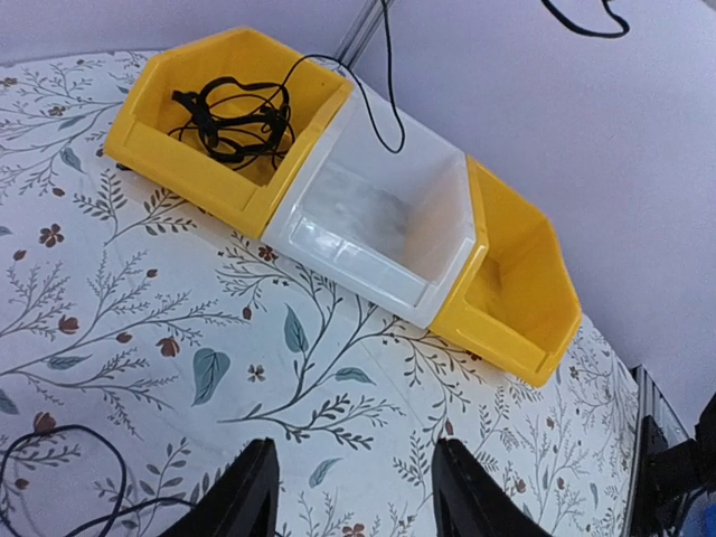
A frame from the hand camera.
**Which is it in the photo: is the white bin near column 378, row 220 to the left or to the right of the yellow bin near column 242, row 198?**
Right

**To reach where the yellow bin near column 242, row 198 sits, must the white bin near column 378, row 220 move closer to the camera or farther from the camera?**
Closer

